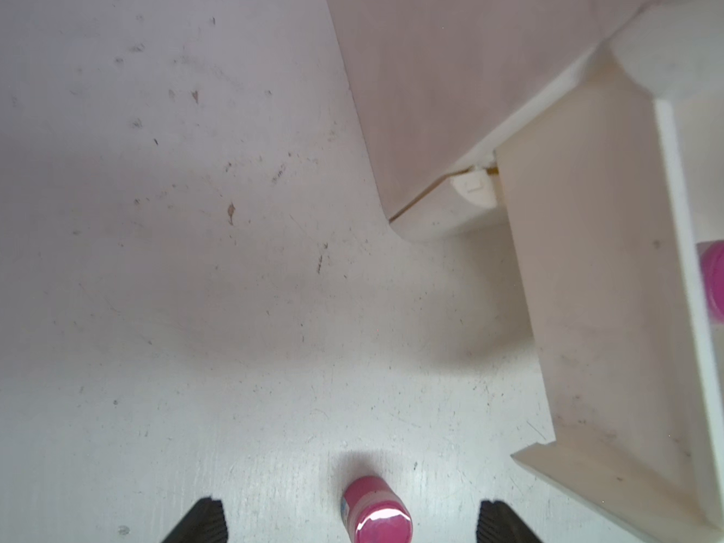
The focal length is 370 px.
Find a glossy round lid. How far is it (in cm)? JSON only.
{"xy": [379, 528], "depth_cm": 19.3}
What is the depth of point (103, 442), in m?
0.186
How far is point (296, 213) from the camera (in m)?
0.215
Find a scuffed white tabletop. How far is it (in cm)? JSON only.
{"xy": [65, 276], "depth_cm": 18.4}
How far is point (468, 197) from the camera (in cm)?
16.0
